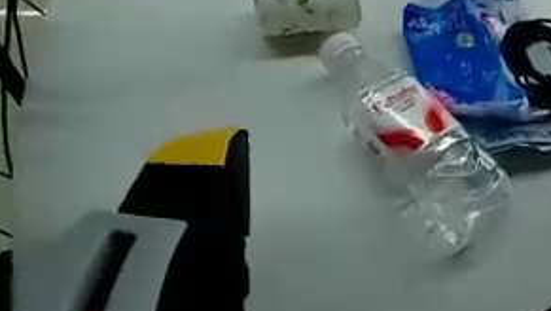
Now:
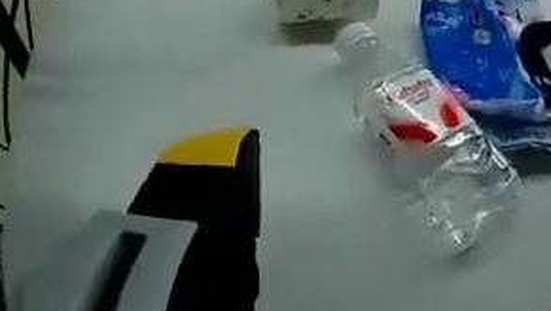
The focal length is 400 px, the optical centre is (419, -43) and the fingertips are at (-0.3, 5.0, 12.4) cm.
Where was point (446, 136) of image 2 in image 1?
[432, 141]
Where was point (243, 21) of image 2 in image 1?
[228, 38]
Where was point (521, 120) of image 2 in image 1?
[508, 120]
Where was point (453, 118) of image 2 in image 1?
[439, 123]
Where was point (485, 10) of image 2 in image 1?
[467, 13]
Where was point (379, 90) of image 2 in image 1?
[365, 99]
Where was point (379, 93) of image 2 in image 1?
[365, 103]
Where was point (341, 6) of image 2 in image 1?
[324, 17]
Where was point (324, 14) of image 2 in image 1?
[308, 26]
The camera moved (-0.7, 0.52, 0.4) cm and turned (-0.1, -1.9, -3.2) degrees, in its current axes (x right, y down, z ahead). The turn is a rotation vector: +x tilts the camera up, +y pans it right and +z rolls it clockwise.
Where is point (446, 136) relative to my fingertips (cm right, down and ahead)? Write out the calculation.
Same point in image 1: (432, 141)
Lens distortion: too large to triangulate
Depth ≈ 22.0 cm
Right of the camera ≈ 1.6 cm
Down from the camera ≈ 10.6 cm
From the fingertips = (right, down, depth) - fingertips = (1.6, 10.6, 22.0) - (-0.3, 5.0, 12.4) = (1.9, 5.6, 9.6) cm
Would closing now pinch that exact spot? no
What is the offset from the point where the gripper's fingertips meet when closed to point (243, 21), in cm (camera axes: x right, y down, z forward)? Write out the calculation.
Same point in image 1: (228, 38)
Lens distortion: too large to triangulate
Depth ≈ 31.3 cm
Right of the camera ≈ -14.9 cm
Down from the camera ≈ 5.5 cm
From the fingertips = (right, down, depth) - fingertips = (-14.9, 5.5, 31.3) - (-0.3, 5.0, 12.4) = (-14.6, 0.5, 18.9) cm
Would closing now pinch that exact spot? no
